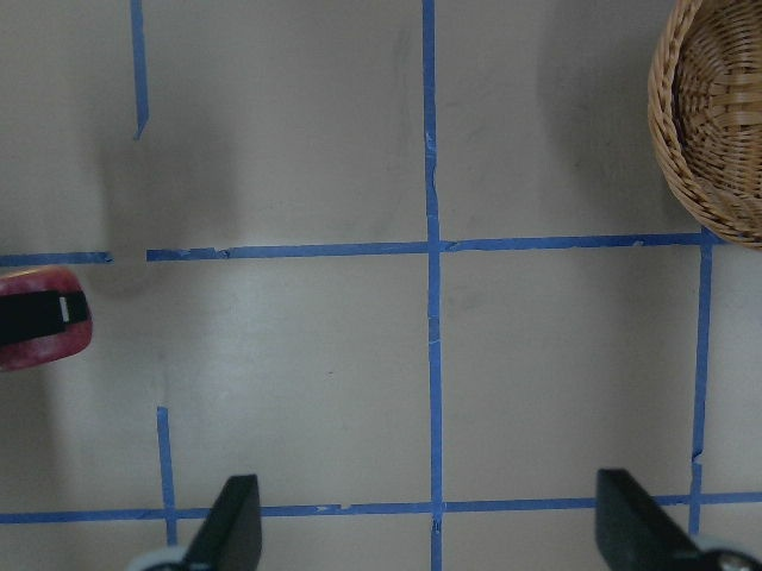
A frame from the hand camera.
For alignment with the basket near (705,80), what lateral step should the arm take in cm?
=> Right: 24.9 centimetres
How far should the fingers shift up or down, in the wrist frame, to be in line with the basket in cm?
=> Up: 19.8 centimetres
